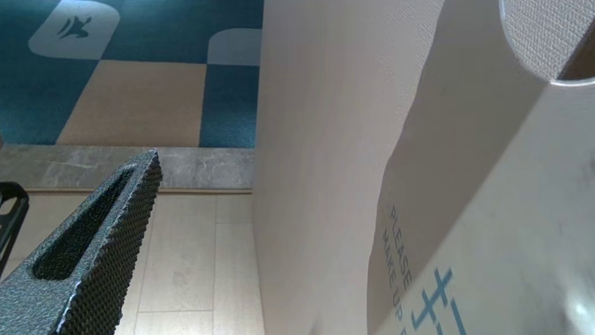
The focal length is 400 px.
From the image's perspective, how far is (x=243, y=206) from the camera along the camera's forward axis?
1.318m

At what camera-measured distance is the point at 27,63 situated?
1.937 m

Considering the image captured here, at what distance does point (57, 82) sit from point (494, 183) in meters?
2.123

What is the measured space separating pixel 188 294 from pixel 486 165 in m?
1.101

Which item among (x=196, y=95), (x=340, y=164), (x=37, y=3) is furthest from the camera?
(x=37, y=3)

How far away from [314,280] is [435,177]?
37.1 centimetres

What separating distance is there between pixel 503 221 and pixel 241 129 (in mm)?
1597

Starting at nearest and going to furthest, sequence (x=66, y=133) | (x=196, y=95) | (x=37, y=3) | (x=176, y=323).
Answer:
(x=176, y=323) < (x=66, y=133) < (x=196, y=95) < (x=37, y=3)

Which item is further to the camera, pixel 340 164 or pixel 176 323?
pixel 176 323

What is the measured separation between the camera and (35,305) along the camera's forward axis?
2.44 inches

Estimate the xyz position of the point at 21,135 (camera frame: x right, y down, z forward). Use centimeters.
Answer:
(-108.8, -12.8, 152.6)

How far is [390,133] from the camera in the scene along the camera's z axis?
252mm

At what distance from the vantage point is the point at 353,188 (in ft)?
1.056

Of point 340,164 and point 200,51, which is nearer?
point 340,164

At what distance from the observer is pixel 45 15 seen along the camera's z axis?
2355mm

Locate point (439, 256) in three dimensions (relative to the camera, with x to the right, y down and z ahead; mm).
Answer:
(35, 22, 101)

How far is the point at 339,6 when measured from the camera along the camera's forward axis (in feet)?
1.225

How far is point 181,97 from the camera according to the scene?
5.872 ft

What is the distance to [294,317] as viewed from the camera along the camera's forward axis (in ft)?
1.941

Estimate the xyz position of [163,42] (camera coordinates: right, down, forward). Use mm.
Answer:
(-735, -680, 2185)

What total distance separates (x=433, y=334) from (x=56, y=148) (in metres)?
1.659

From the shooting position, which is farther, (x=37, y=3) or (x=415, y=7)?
(x=37, y=3)

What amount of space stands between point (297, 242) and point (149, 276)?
719mm
